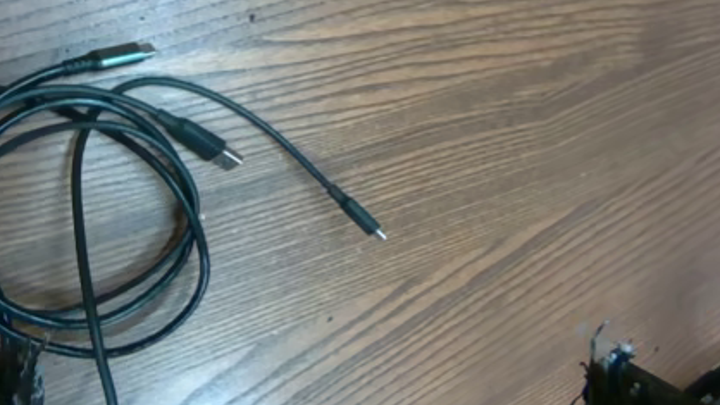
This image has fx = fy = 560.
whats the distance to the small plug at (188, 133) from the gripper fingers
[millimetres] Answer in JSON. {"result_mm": 205}
